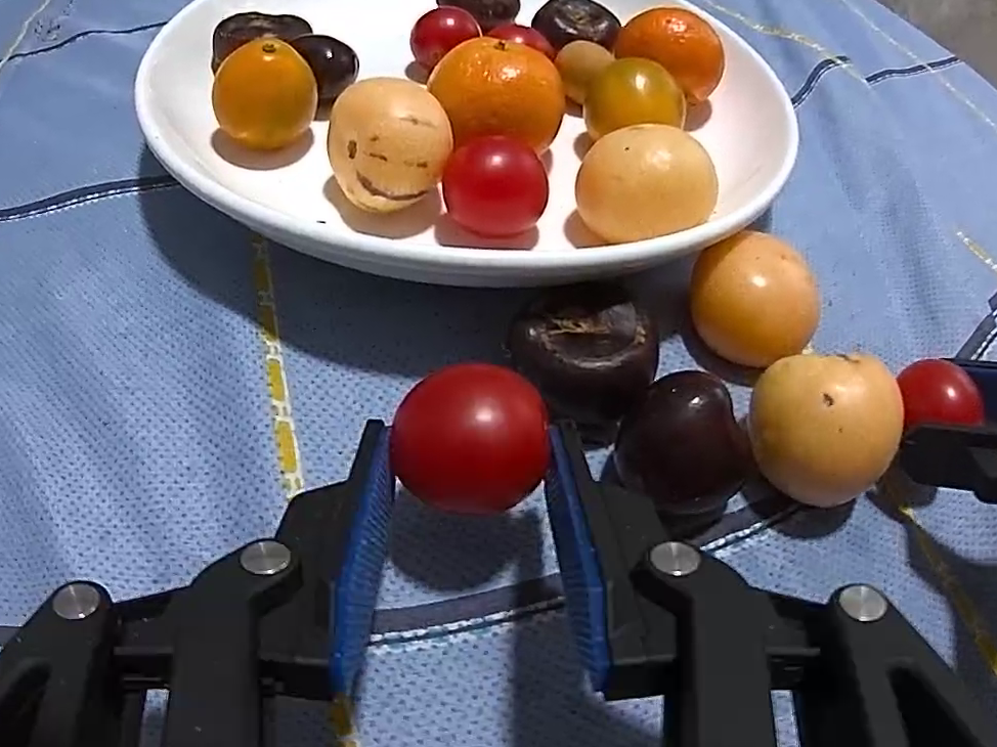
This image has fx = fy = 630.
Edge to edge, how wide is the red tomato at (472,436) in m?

0.029 metres

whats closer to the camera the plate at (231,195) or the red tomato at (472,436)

the red tomato

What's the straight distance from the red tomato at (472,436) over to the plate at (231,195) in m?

0.090 metres

